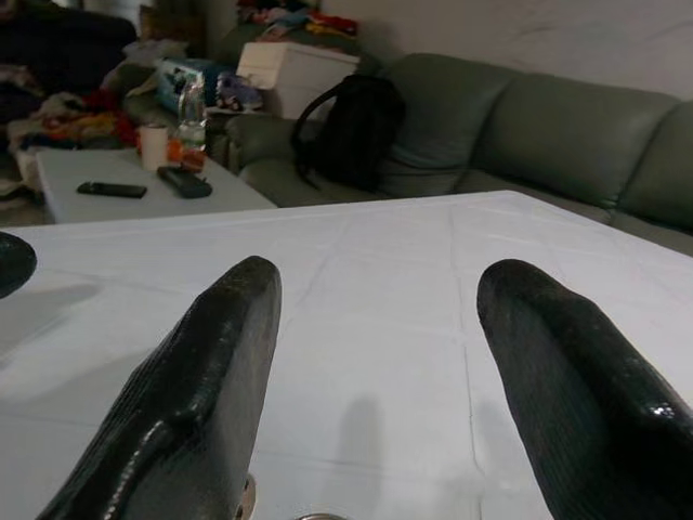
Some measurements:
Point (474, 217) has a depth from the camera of 56.1 centimetres.
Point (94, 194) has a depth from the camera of 108.2 centimetres.
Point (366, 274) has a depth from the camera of 35.4 centimetres.
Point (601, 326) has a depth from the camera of 6.7 centimetres.
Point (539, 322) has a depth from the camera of 7.4 centimetres.
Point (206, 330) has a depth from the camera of 6.5 centimetres.
